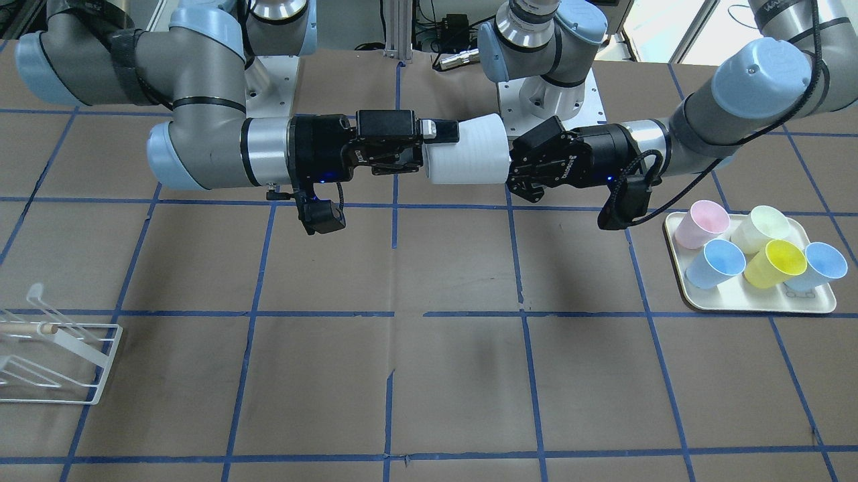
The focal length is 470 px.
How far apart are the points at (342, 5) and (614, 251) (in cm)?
202.9
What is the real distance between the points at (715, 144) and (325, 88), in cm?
88.0
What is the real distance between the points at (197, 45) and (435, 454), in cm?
64.7
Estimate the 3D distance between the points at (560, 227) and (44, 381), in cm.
94.7
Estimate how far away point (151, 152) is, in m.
0.494
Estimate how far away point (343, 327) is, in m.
0.835
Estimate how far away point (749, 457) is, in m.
0.759
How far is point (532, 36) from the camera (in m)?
0.875
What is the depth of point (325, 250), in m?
0.913
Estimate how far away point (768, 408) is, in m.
0.797
